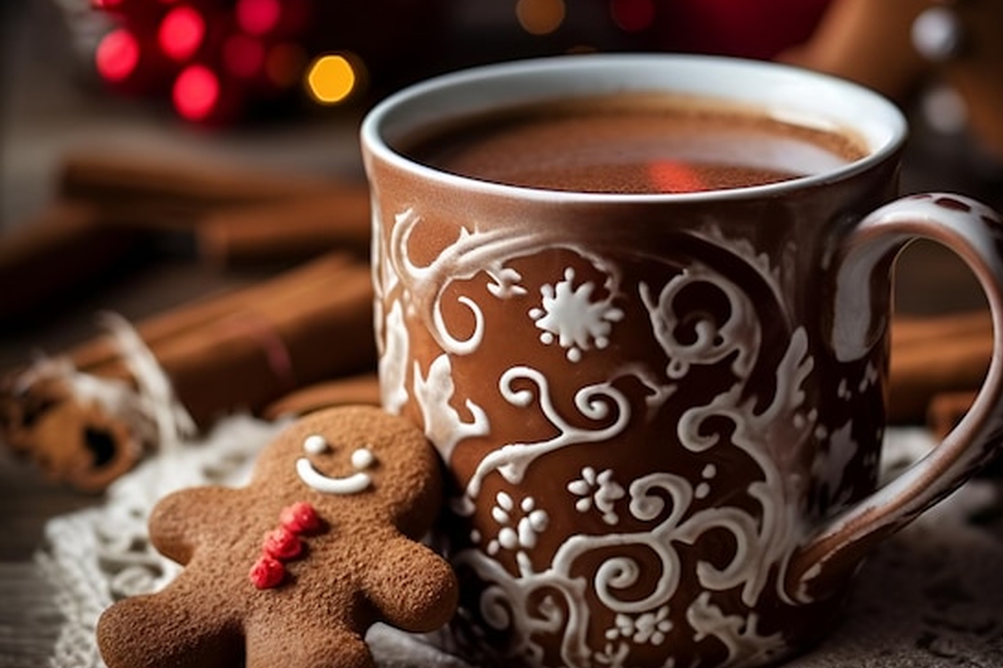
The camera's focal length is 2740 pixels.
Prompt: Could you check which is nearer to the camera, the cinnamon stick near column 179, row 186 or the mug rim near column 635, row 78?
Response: the mug rim

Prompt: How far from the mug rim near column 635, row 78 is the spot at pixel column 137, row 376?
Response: 10.8 cm

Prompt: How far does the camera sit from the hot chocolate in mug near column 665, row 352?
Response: 40.9 cm

